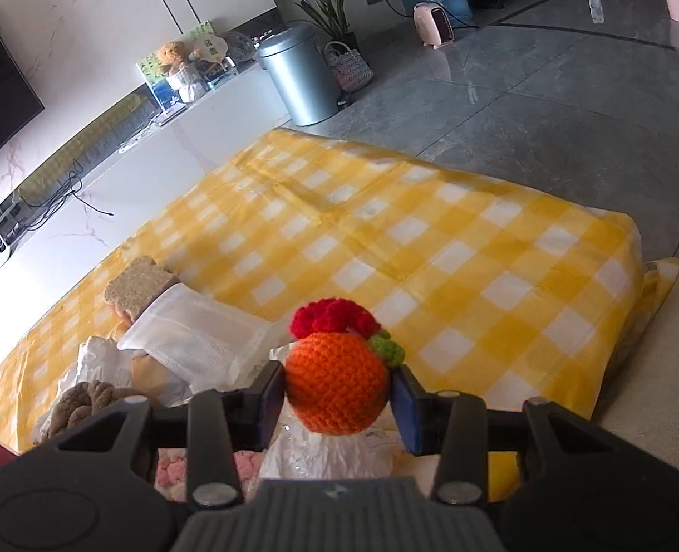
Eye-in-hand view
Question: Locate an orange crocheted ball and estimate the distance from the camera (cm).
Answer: (337, 380), 12.5 centimeters

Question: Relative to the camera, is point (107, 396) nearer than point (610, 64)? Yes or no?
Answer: Yes

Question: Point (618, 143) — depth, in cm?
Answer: Roughly 90.0 centimeters

